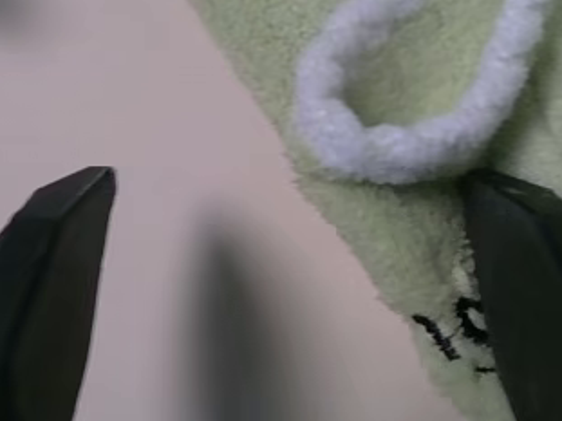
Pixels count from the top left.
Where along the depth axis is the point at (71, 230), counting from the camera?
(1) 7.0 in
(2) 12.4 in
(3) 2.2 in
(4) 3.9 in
4

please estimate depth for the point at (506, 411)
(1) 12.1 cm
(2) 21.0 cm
1

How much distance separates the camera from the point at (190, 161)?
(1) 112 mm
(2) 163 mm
2

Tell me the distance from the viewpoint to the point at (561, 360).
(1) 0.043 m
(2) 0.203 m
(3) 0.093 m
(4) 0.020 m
3

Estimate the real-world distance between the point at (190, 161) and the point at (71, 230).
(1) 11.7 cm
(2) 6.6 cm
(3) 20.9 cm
2

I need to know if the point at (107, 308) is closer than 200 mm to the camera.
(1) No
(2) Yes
2

